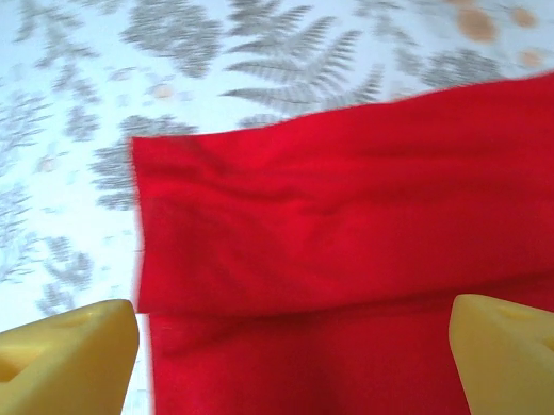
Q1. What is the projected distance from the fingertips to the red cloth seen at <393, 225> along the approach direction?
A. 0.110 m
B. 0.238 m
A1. A. 0.110 m

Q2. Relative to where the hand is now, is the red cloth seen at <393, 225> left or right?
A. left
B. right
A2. B. right

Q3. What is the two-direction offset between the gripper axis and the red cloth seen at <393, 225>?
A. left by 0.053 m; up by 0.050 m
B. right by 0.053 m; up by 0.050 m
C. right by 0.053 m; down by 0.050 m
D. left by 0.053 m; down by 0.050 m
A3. C. right by 0.053 m; down by 0.050 m

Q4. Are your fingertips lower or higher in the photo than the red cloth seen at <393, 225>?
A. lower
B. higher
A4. A. lower

